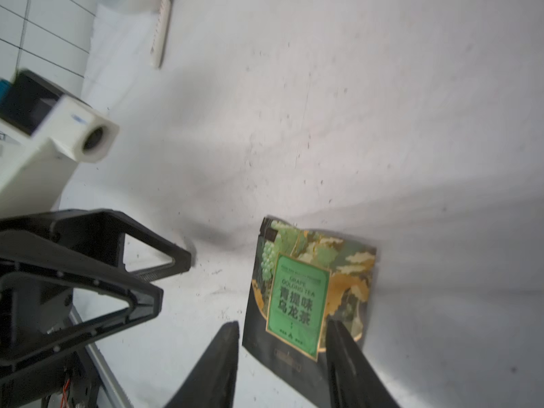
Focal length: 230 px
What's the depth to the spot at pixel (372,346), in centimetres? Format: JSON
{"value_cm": 11.4}
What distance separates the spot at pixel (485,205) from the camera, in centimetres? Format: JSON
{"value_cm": 9.3}
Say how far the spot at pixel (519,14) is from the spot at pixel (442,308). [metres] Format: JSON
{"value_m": 0.123}
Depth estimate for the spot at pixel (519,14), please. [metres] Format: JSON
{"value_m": 0.093}
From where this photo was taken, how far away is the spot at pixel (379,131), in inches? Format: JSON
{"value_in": 4.8}
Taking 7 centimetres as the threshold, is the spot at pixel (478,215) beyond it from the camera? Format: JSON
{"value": true}
